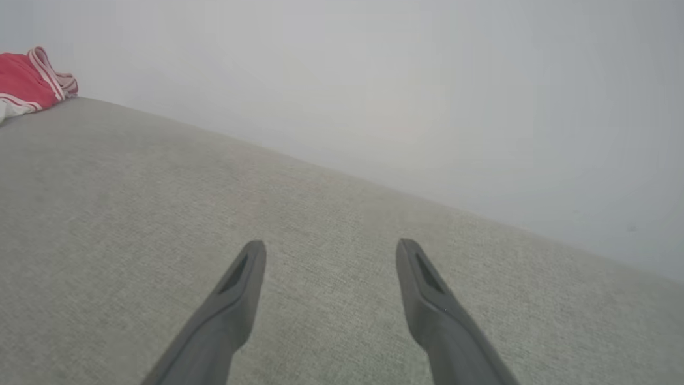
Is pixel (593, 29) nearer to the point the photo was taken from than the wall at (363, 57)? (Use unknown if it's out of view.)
Yes
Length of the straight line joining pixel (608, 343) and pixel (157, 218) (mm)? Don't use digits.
Three hundred ten millimetres
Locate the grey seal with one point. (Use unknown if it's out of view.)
unknown
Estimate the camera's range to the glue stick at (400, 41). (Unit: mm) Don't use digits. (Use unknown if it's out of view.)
unknown
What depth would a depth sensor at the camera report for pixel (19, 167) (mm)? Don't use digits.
Two hundred seventy-three millimetres
